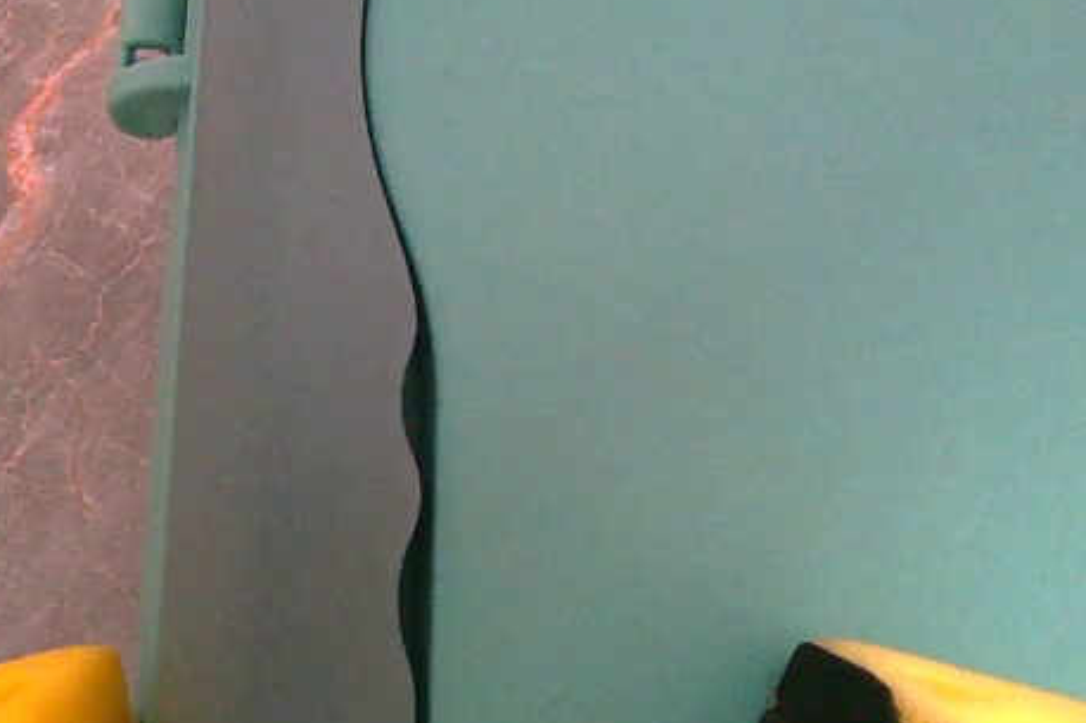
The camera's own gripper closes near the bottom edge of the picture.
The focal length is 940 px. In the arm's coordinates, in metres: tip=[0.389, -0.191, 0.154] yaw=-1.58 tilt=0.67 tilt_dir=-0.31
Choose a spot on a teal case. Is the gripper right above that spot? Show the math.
Teal case: pixel (797, 197)
Where the gripper would land: (462, 688)
Gap right in the image ≈ 0.035 m
Gap up in the image ≈ 0.050 m
Image right, in the arm's axes = (cos(yaw), sin(yaw)) = (cos(-1.58), sin(-1.58)) = (-0.009, -1.000)
Image up, in the arm's axes = (-sin(yaw), cos(yaw)) = (1.000, -0.009)
Move = gap right * image right + gap up * image up = 0.035 * (-0.009, -1.000) + 0.050 * (1.000, -0.009) = (0.050, -0.035) m
Goal = tip + move = (0.389, -0.191) + (0.050, -0.035) = (0.439, -0.226) m
Length of the move = sqrt(0.050^2 + (-0.035)^2) = 0.061 m
Lined up (within 0.02 m)? 0.061 >= 0.02, so no
